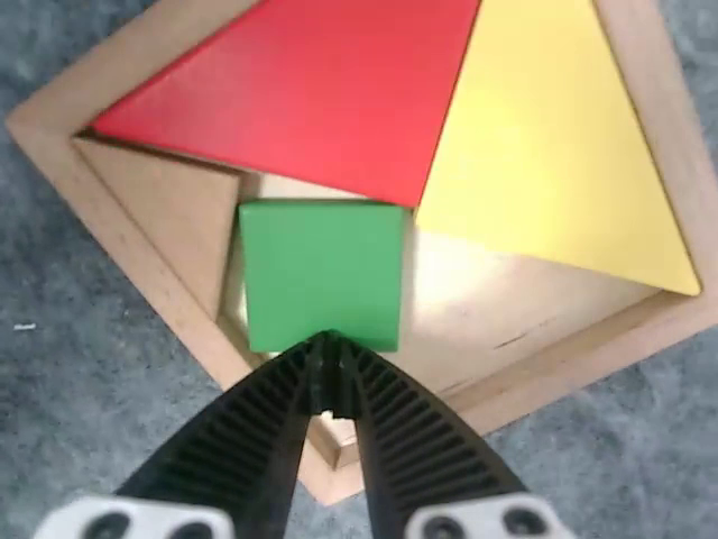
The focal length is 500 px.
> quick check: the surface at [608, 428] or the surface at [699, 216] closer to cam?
surface at [699, 216]
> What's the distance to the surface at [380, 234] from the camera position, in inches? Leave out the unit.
4.4
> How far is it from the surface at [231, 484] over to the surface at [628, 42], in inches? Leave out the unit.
4.3
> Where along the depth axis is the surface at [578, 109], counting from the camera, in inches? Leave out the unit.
4.1
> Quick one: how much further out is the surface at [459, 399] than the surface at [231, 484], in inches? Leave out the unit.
2.1
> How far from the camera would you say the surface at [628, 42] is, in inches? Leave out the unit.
3.9
